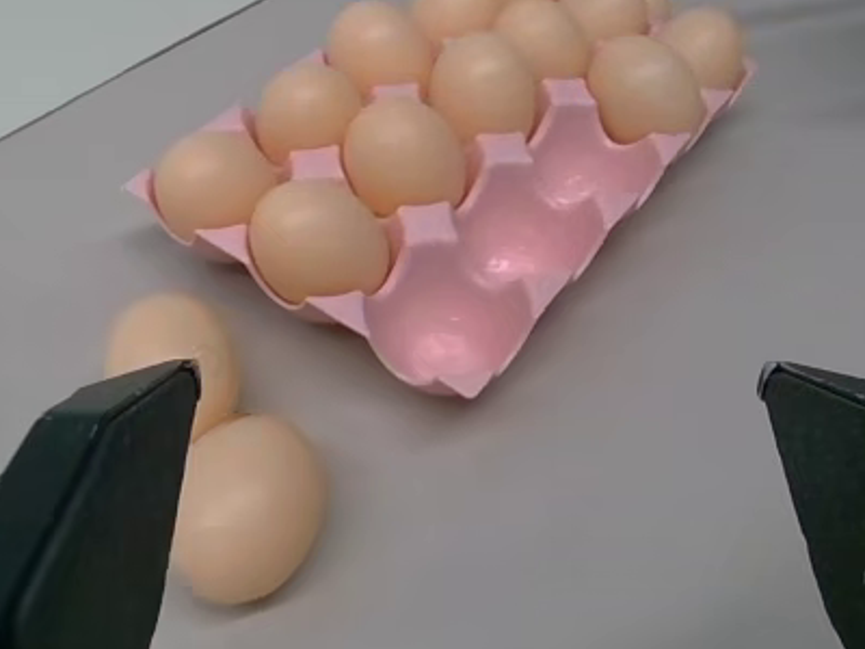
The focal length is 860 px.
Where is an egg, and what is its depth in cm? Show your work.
Location: (254, 496)
Edge pixels: (236, 605), (267, 415)
Span in pixels = sqrt((267 - 236)^2 + (605 - 415)^2) = 193 px
True span ≈ 4.5 cm
Depth = focal length * true span / span in pixels = 860 * 4.5 / 193 = 20.1 cm
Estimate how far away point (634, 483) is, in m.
0.232
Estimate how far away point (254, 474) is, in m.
0.194
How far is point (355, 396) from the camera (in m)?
0.249
